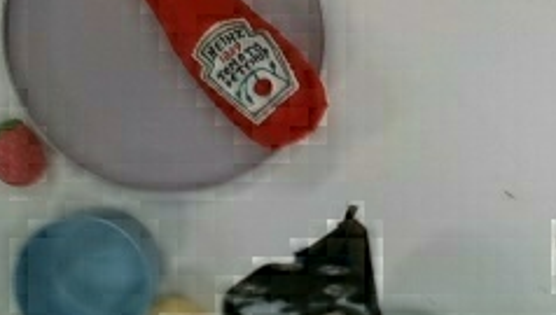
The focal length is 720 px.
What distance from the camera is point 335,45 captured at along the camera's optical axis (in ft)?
1.847

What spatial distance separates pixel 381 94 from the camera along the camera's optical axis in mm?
563

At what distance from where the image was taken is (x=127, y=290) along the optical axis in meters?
0.559

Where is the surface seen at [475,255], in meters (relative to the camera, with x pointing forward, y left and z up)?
(0.563, -0.155, -0.077)

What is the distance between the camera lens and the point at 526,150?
56.3cm

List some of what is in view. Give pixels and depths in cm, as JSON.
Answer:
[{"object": "plate", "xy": [92, 57], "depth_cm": 56.1}, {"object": "ketchup", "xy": [225, 50], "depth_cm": 49.6}]

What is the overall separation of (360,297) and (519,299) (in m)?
0.482

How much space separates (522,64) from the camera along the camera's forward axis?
1.847 feet

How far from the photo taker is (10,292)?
571 mm

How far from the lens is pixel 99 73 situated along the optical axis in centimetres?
56.2

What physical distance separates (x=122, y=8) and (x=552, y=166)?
0.359 metres

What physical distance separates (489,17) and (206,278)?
30.4 centimetres

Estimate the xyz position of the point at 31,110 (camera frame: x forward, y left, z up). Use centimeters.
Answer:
(55.6, 18.4, 3.6)

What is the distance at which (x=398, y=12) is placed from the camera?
1.844 feet

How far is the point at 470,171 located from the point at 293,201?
0.143 meters
